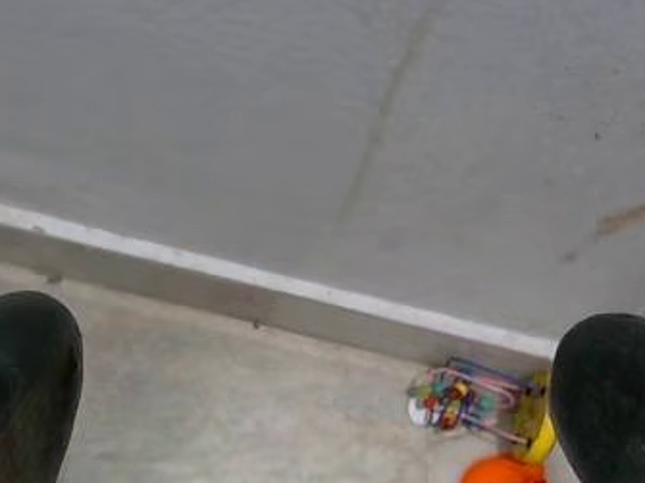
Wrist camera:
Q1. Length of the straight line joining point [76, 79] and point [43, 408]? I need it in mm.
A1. 461

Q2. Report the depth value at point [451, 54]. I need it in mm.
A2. 442

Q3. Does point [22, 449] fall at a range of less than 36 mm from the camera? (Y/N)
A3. N

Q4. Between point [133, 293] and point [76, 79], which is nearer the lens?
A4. point [76, 79]

